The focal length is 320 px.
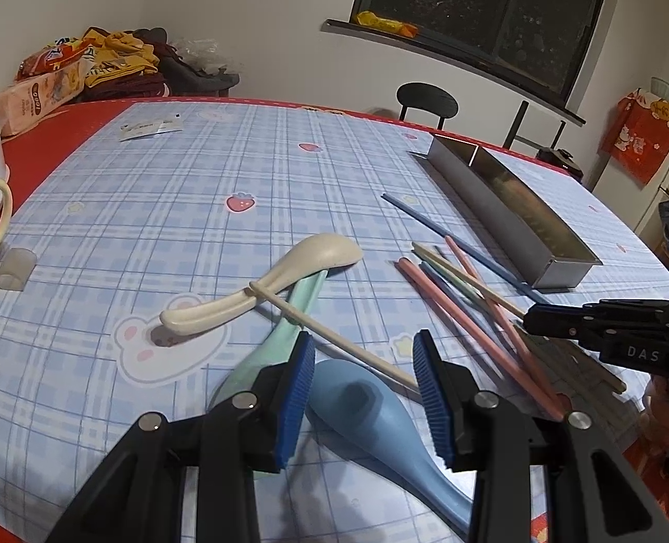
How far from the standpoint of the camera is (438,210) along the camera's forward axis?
12.72 inches

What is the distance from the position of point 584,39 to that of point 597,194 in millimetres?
1028

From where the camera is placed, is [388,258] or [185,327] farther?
[388,258]

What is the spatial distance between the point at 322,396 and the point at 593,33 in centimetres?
227.6

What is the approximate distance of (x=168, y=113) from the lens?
0.408m

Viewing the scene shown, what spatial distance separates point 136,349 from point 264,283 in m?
0.086

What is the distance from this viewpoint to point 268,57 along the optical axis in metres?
1.017

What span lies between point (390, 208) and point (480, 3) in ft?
4.973

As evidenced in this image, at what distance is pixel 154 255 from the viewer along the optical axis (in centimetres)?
19.7

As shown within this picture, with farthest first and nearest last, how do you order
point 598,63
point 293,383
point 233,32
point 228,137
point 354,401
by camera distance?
point 598,63
point 233,32
point 228,137
point 354,401
point 293,383

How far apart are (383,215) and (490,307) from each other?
0.129m

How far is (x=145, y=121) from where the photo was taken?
14.43 inches

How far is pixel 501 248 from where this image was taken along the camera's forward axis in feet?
0.971

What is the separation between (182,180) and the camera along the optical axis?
0.272m

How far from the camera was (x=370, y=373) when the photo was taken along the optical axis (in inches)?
6.01

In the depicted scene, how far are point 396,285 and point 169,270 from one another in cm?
15.6

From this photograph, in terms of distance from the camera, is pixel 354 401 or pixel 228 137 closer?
pixel 354 401

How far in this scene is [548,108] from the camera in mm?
1286

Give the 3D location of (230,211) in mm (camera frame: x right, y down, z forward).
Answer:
(-85, -48, 249)

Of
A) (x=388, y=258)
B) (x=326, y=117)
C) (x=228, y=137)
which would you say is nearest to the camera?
(x=388, y=258)

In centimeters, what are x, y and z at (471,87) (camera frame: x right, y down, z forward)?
(61.6, -85.1, 120.3)

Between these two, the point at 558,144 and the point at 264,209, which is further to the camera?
the point at 558,144

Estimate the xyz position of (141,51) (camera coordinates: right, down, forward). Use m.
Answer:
(-0.568, -0.609, 0.621)
